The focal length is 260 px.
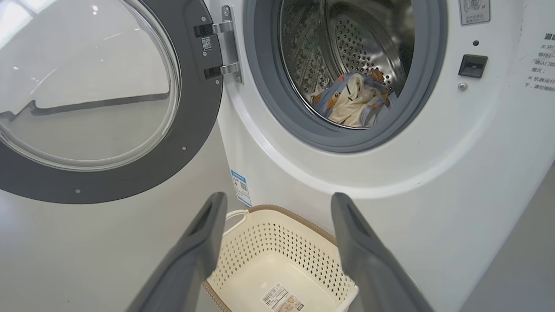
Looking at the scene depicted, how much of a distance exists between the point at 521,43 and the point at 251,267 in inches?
23.15

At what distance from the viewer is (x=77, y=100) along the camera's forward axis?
1.215 feet

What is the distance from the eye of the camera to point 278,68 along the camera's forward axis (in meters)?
0.51

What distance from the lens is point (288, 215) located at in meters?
0.56

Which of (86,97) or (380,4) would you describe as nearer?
(86,97)

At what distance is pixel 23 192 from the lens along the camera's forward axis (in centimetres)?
39.1

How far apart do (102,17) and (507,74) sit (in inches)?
18.82

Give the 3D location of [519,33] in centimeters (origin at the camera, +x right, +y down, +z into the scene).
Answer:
(20.5, -10.4, 21.7)

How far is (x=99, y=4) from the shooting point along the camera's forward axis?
33.9 centimetres

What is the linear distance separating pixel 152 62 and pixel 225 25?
14.3 cm

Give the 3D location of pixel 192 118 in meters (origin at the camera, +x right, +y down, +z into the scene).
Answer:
(-0.162, -0.072, 0.494)

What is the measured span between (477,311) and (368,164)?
363 millimetres

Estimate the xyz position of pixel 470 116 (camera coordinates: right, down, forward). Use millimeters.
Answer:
(205, -42, 281)

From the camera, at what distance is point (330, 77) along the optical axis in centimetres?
60.5

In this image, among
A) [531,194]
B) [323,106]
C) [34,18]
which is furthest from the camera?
[323,106]

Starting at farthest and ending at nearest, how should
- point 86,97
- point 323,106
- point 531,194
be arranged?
point 323,106 > point 86,97 > point 531,194

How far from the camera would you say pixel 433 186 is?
33.0 centimetres

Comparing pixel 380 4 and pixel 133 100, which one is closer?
pixel 133 100

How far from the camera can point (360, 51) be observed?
0.63 meters

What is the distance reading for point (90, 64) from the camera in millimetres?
362

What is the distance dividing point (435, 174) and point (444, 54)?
14.0 centimetres

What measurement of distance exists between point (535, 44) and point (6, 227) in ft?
4.17
